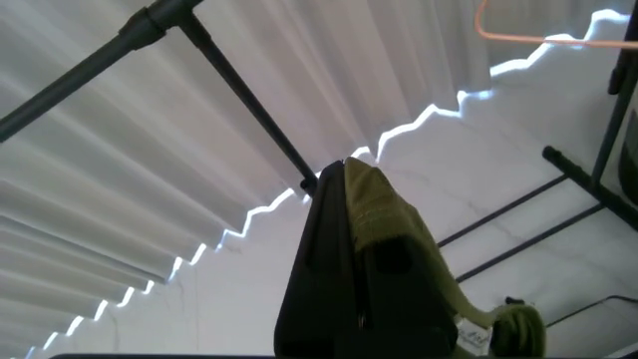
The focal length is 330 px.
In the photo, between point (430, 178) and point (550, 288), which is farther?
point (430, 178)

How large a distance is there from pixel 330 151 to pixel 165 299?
1144 millimetres

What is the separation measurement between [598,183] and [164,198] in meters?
1.62

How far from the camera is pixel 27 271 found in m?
1.45

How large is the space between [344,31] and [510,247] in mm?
947

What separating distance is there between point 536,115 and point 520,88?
0.17 m

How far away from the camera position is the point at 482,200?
1.22 meters

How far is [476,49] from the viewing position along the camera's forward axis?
4.306 ft

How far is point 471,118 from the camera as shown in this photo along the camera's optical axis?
1.44 m

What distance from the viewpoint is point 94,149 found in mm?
1151

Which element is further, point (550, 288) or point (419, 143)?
point (419, 143)

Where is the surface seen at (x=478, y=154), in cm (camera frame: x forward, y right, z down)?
(133.2, 66.1, -11.3)

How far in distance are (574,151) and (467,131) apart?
0.39 m

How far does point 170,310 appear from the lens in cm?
161.4

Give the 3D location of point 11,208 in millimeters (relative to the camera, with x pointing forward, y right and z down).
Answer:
(1199, -1154, 103)

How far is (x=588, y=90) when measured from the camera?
1.27 meters

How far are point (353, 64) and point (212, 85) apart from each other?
21.09 inches

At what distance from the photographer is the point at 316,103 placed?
52.42 inches

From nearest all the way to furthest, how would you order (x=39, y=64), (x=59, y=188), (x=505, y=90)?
(x=39, y=64) < (x=59, y=188) < (x=505, y=90)

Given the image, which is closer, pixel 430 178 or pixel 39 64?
pixel 39 64

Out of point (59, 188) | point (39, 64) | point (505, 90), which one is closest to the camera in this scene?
point (39, 64)

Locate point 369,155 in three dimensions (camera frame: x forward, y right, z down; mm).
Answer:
(1552, 246, -126)

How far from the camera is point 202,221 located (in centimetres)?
158.8
